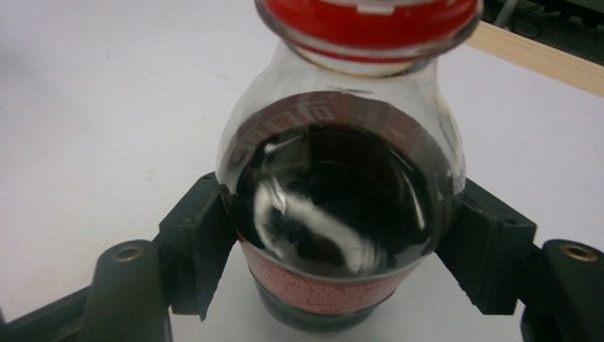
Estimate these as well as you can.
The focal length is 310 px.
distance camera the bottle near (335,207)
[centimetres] 6.9
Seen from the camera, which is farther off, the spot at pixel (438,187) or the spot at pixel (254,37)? spot at pixel (254,37)
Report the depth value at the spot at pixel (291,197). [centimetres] 7.0
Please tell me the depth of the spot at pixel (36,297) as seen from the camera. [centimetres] 15.4
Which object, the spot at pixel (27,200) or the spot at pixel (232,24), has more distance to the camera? spot at pixel (232,24)
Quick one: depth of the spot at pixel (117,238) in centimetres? 17.3
